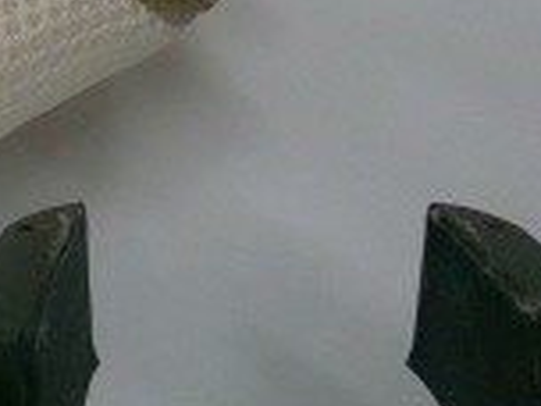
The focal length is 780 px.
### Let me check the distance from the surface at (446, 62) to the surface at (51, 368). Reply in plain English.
Close to 0.138m.

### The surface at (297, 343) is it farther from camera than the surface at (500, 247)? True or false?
True.

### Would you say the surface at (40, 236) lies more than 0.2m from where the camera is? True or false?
False.

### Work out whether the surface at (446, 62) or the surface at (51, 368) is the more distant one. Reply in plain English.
The surface at (446, 62) is the more distant one.

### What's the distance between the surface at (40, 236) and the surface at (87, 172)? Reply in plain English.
approx 0.093m

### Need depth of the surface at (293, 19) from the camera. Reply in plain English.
Its depth is about 0.200m.

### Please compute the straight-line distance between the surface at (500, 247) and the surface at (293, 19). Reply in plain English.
That's roughly 0.123m.

